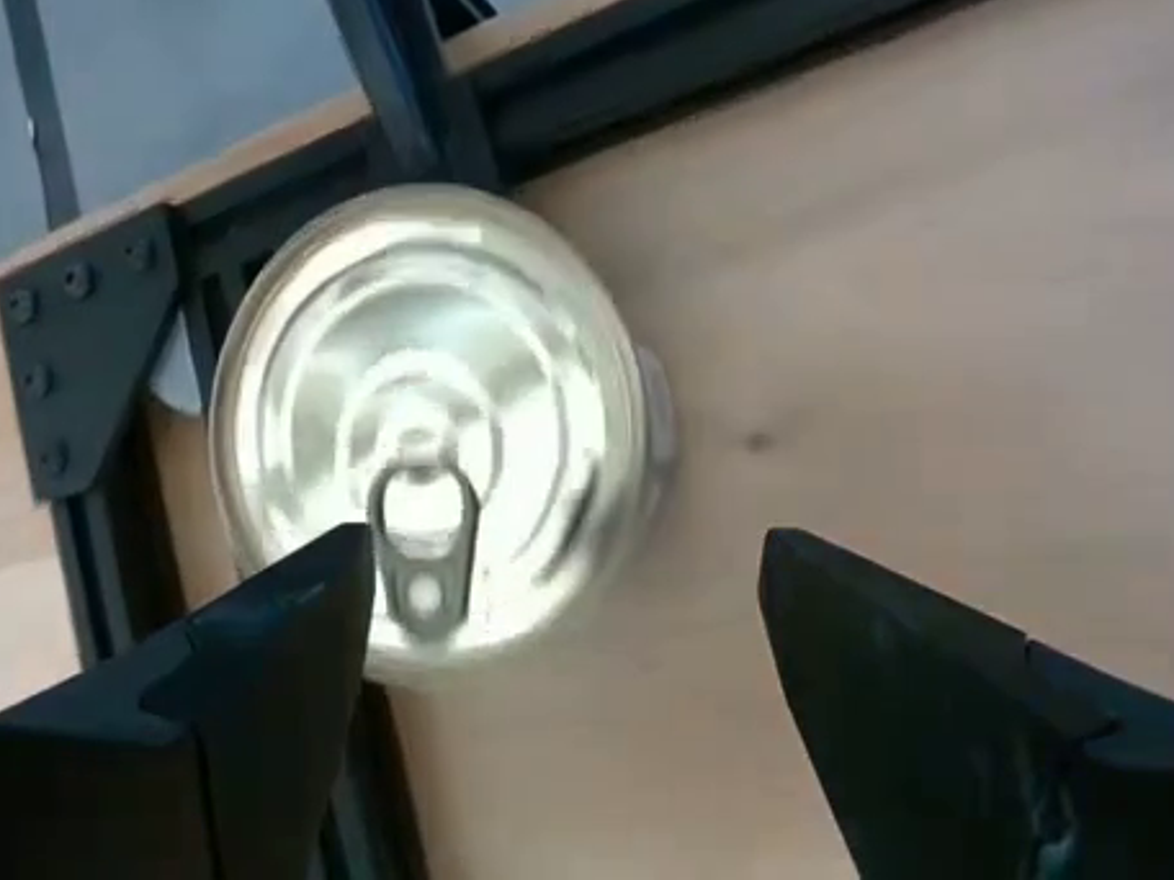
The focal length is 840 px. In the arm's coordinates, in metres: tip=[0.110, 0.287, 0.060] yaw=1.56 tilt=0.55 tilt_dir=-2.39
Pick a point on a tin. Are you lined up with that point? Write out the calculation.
Tin: pixel (426, 420)
Where the gripper would land: (608, 551)
Error right in the picture ≈ -0.032 m
Error up in the picture ≈ 0.022 m
Picture right, in the arm's axes = (cos(yaw), sin(yaw)) = (cos(1.56), sin(1.56)) = (0.011, 1.000)
Picture up, in the arm's axes = (-sin(yaw), cos(yaw)) = (-1.000, 0.011)
Move = error right × picture right + error up × picture up = -0.032 × (0.011, 1.000) + 0.022 × (-1.000, 0.011) = (-0.022, -0.032) m
New position = tip + move = (0.110, 0.287) + (-0.022, -0.032) = (0.088, 0.255) m
Length of the move = √((-0.022)² + (-0.032)²) = 0.039 m
Lined up (within 0.02 m)? 0.039 ≥ 0.02, so no
